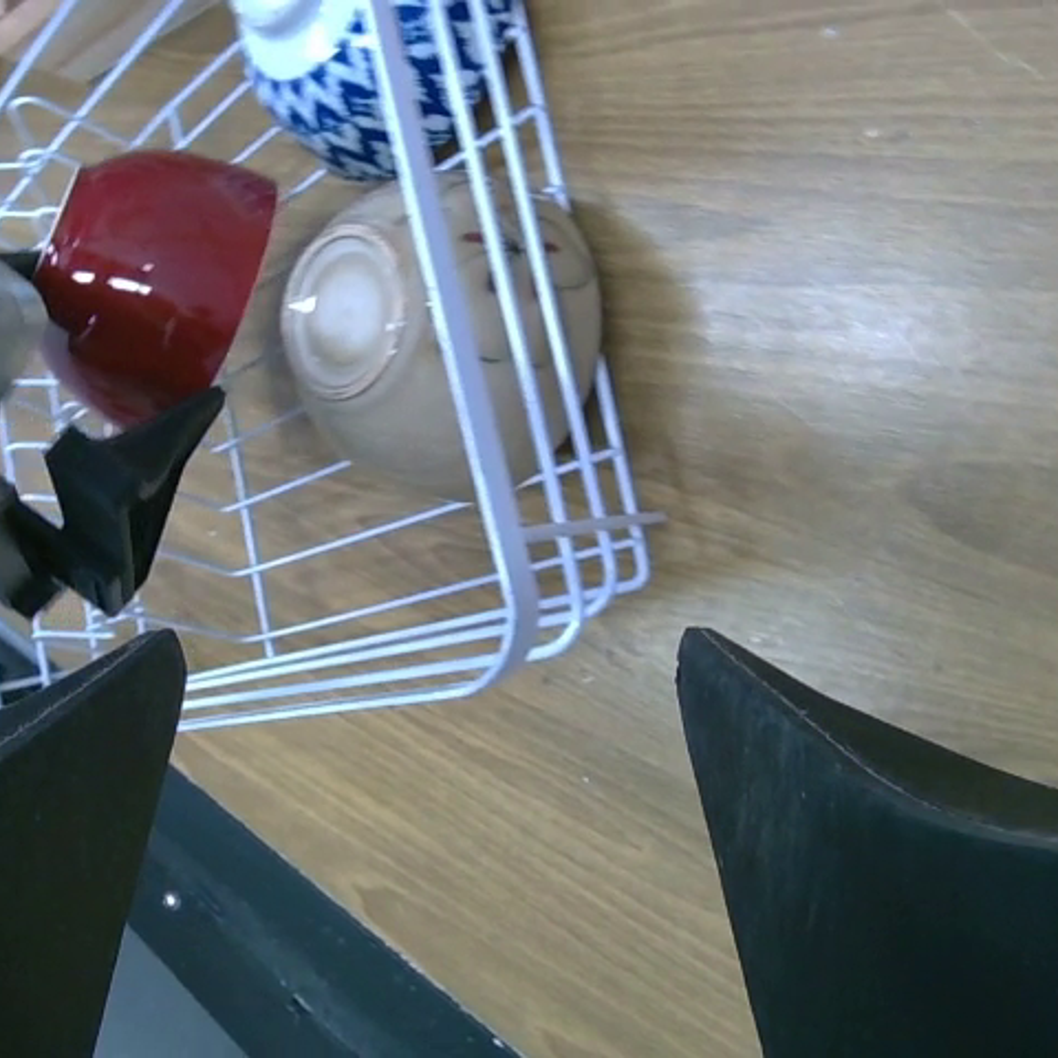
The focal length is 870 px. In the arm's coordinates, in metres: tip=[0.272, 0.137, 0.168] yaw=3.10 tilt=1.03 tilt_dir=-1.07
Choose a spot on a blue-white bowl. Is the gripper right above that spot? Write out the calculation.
Blue-white bowl: pixel (307, 45)
Where the gripper would land: (767, 578)
Gap right in the picture: about -0.123 m
Gap up in the picture: about 0.175 m
Picture right, in the arm's axes = (cos(yaw), sin(yaw)) = (cos(3.10), sin(3.10)) = (-0.999, 0.042)
Picture up, in the arm's axes = (-sin(yaw), cos(yaw)) = (-0.042, -0.999)
Move = gap right * picture right + gap up * picture up = -0.123 * (-0.999, 0.042) + 0.175 * (-0.042, -0.999) = (0.116, -0.180) m
Goal = tip + move = (0.272, 0.137) + (0.116, -0.180) = (0.388, -0.043) m
Distance to move = sqrt(0.116^2 + (-0.180)^2) = 0.214 m
Lined up (within 0.02 m)? 0.214 >= 0.02, so no
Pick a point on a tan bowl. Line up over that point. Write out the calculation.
Tan bowl: pixel (355, 320)
Where the gripper would land: (767, 578)
Gap right in the picture: about -0.093 m
Gap up in the picture: about 0.079 m
Picture right, in the arm's axes = (cos(yaw), sin(yaw)) = (cos(3.10), sin(3.10)) = (-0.999, 0.042)
Picture up, in the arm's axes = (-sin(yaw), cos(yaw)) = (-0.042, -0.999)
Move = gap right * picture right + gap up * picture up = -0.093 * (-0.999, 0.042) + 0.079 * (-0.042, -0.999) = (0.090, -0.083) m
Goal = tip + move = (0.272, 0.137) + (0.090, -0.083) = (0.362, 0.054) m
Distance to move = sqrt(0.090^2 + (-0.083)^2) = 0.122 m
Lined up before moving (within 0.02 m)? 0.122 >= 0.02, so no
